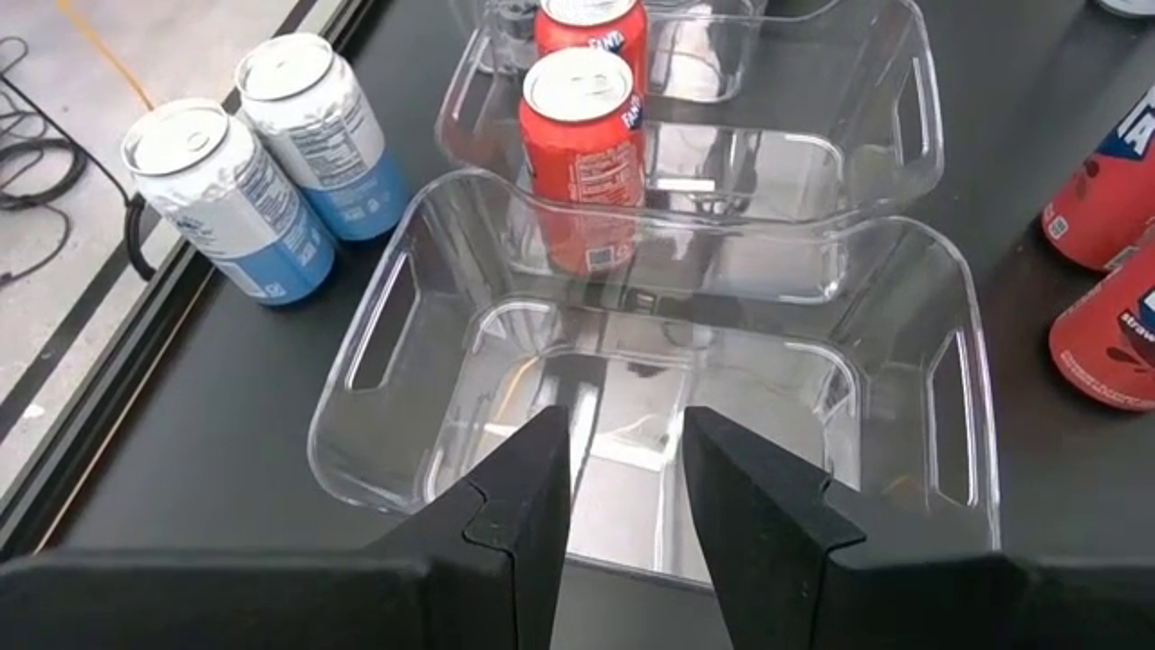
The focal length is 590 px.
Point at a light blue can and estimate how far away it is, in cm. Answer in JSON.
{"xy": [307, 109], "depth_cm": 31.5}
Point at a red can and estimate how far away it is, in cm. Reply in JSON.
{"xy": [1101, 213], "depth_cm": 32.7}
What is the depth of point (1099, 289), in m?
0.297
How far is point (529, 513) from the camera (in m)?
0.067
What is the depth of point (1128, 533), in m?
0.287
